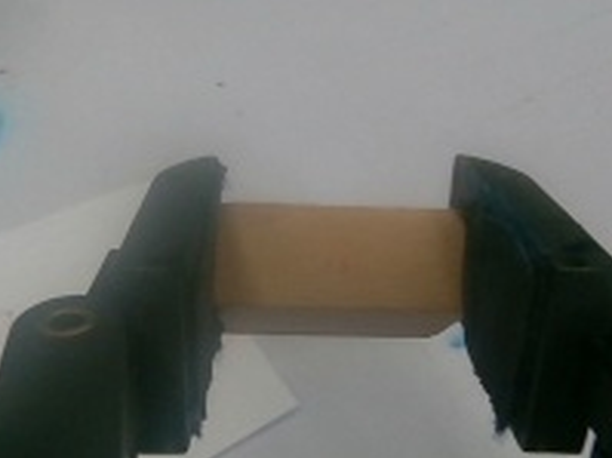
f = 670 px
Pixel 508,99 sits 31.2 cm from the camera.
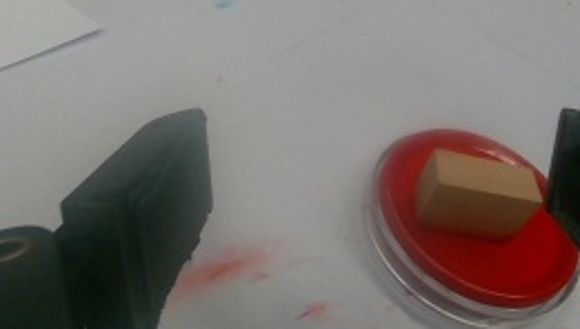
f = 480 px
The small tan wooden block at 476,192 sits 14.5 cm from the camera.
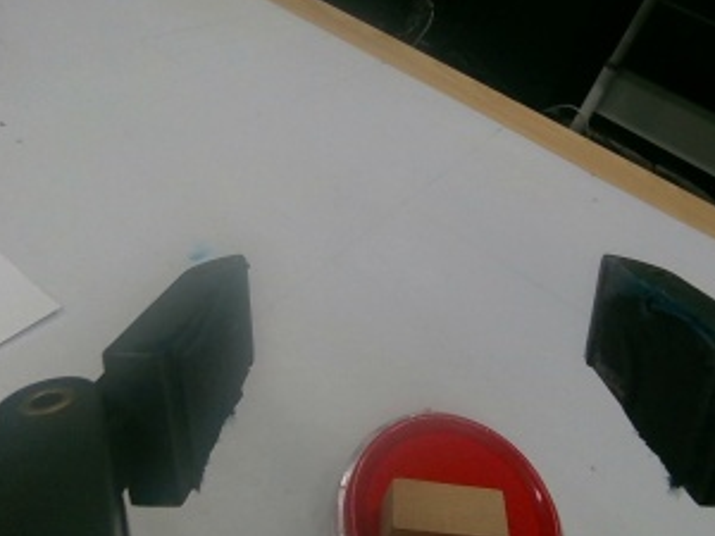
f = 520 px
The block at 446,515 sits 14.9 cm from the camera.
